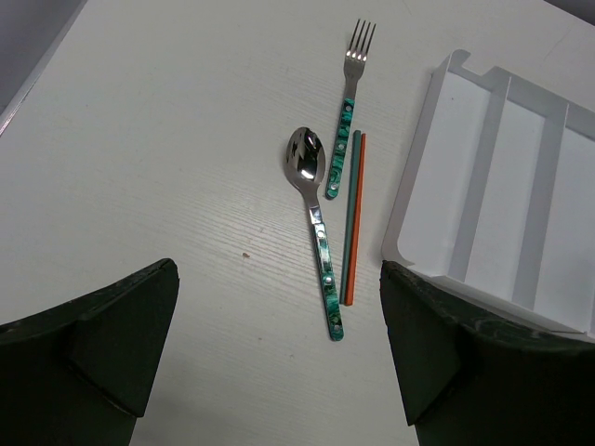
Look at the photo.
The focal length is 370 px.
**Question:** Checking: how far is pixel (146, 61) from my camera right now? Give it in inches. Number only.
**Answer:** 14.9

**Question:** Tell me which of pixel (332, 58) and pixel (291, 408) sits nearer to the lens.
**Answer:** pixel (291, 408)

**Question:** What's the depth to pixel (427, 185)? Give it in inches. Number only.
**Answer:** 16.0

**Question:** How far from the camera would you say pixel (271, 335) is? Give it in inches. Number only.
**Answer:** 13.5

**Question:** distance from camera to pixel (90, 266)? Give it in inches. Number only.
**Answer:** 12.8

